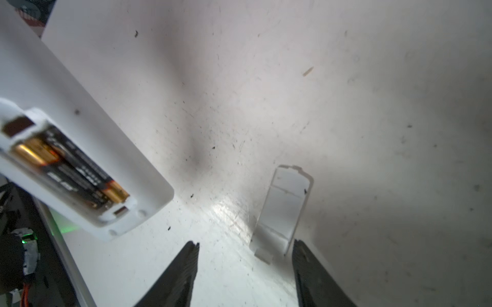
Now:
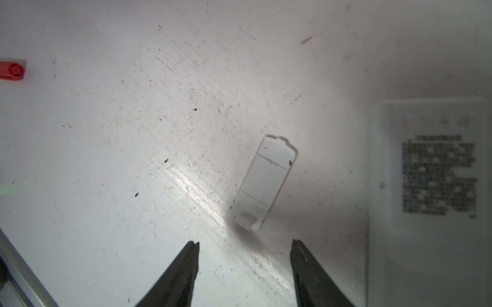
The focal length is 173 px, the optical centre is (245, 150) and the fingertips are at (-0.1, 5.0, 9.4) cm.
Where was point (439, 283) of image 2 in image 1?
out of view
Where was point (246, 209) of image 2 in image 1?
[266, 242]
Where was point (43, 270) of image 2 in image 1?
[100, 297]
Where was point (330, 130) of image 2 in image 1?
[344, 154]
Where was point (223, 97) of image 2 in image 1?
[236, 134]
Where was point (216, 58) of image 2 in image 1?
[228, 101]
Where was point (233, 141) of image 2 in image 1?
[249, 174]
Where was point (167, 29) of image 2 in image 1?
[188, 84]
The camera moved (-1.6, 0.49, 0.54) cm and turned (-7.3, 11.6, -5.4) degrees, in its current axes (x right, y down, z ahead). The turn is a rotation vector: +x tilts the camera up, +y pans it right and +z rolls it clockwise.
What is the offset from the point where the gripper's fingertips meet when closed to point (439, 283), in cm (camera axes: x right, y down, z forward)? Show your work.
In image 1: out of view, so can't triangulate
Depth: about 8.7 cm
Right of the camera: about 9.8 cm
Down from the camera: about 6.3 cm
From the fingertips = (right, down, depth) - fingertips = (9.8, 6.3, 8.7) - (-0.1, 5.0, 9.4) = (9.9, 1.3, -0.7) cm
Is that point where the fingertips would close? no
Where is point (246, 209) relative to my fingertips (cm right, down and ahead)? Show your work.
In image 1: (266, 242)
Lens distortion: small
Corrected for the turn = (266, 242) rotated by (7.3, -11.6, 5.4) degrees = (223, 215)
Parallax in x = 223 - 246 = -23 px
Pixels from centre = 223 - 245 = -22 px
Depth = (focal length * move right - pixels from centre * move ahead) / parallax = (173 * (-1.6) - (-22) * 0.54) / (-23) = (-276.8 - (-11.88)) / (-23) = -264.92 / (-23) = 11.5 cm
Right of the camera: about 0.1 cm
Down from the camera: about 3.7 cm
From the fingertips = (right, down, depth) - fingertips = (0.1, 3.7, 11.5) - (-0.1, 5.0, 9.4) = (0.2, -1.3, 2.1) cm
Is that point where the fingertips would close? no
